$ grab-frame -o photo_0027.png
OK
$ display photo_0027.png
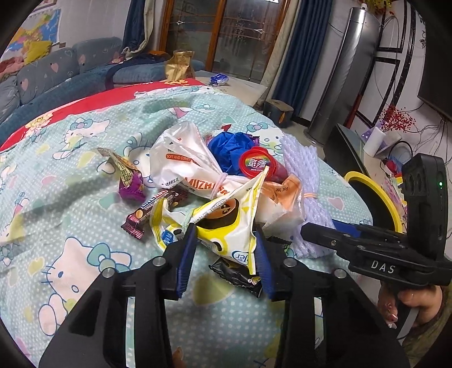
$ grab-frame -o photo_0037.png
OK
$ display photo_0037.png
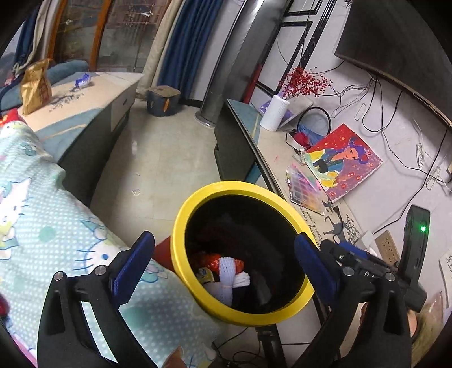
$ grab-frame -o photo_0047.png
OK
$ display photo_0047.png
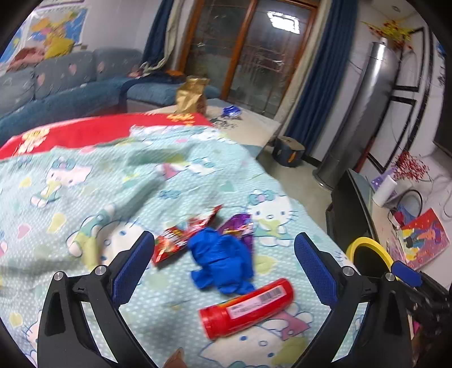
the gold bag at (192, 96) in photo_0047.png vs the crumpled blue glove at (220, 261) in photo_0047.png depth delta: 704 millimetres
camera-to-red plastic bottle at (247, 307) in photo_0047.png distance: 123 millimetres
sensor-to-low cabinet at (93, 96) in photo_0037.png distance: 597 millimetres
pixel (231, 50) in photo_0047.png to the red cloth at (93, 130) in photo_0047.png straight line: 2351 millimetres
